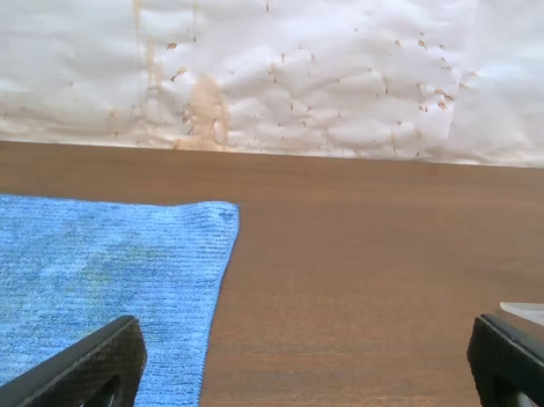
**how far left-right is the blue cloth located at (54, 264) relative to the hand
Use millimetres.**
left 245

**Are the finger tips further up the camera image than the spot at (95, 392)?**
yes

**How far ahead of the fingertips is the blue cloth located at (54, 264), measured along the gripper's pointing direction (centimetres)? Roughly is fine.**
20

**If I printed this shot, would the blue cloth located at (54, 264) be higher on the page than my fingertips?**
yes

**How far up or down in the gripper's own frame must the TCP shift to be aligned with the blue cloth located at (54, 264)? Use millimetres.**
down 139

